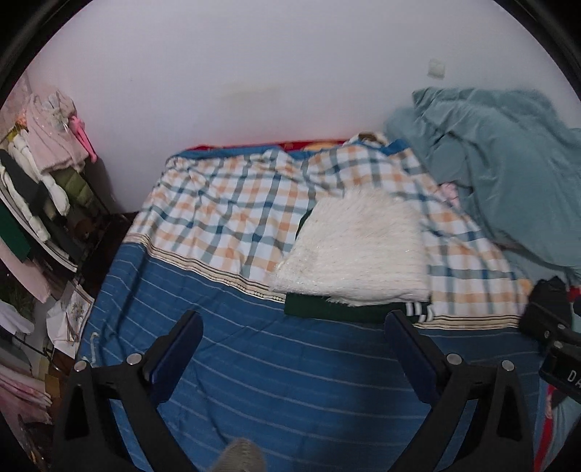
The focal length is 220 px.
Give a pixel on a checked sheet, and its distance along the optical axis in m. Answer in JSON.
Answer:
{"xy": [225, 214], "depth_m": 0.659}

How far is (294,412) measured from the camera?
33.8cm

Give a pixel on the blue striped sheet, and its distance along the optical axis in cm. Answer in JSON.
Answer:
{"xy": [272, 381], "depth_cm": 38.1}

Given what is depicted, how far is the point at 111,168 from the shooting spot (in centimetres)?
102.0

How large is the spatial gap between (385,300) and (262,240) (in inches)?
13.62

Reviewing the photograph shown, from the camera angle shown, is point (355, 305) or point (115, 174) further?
point (115, 174)

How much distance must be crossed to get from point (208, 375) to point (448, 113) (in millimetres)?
996

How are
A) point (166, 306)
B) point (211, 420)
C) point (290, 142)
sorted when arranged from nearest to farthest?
point (211, 420), point (166, 306), point (290, 142)

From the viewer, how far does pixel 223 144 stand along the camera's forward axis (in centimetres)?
92.1

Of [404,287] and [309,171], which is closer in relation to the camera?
[404,287]

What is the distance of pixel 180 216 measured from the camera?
0.67 metres

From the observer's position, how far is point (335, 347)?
40.8cm

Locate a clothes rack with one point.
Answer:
(40, 181)

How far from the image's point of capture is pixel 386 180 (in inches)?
24.65

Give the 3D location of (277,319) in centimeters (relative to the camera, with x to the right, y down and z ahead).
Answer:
(-3.0, 15.7, 45.7)

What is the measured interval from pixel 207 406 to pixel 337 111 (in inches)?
40.10

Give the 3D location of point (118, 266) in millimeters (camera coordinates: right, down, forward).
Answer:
(-545, 66, 543)

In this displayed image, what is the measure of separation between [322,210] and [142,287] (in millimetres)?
520

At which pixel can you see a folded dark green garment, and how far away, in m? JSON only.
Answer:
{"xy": [326, 311], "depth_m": 0.426}

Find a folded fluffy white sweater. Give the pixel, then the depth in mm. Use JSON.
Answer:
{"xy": [357, 250], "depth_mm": 381}

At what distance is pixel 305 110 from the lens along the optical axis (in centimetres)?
77.0

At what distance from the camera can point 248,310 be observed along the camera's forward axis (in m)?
0.47
